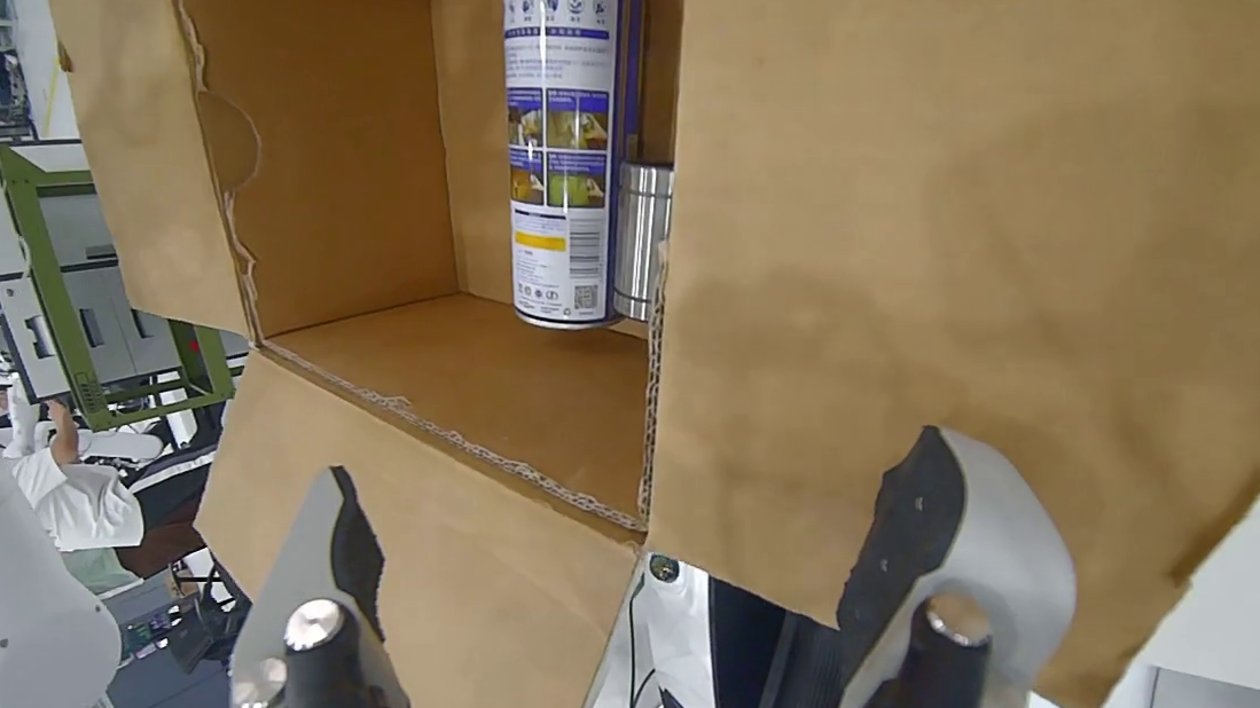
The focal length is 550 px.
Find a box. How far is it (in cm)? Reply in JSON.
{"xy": [361, 141], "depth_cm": 34.1}
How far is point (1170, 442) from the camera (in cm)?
9.3
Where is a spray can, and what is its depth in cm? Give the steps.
Location: (571, 141)
Edges: (506, 98), (639, 98)
Apparent span = 639 - 506 = 133 px
True span ≈ 6.0 cm
Depth = focal length · true span / apparent span = 550 · 6.0 / 133 = 24.8 cm
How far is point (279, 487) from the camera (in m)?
0.297
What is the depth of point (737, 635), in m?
0.764
